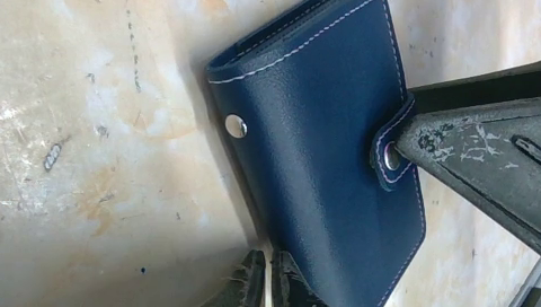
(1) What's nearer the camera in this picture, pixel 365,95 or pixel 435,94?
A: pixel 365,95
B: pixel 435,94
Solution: A: pixel 365,95
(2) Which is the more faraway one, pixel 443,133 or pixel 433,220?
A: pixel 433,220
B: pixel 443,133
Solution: A: pixel 433,220
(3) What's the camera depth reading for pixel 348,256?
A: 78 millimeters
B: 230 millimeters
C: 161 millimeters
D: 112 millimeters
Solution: C: 161 millimeters
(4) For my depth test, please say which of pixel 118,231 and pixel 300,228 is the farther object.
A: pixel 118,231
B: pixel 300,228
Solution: B: pixel 300,228
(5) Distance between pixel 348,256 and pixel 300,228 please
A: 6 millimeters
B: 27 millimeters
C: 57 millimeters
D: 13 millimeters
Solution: B: 27 millimeters
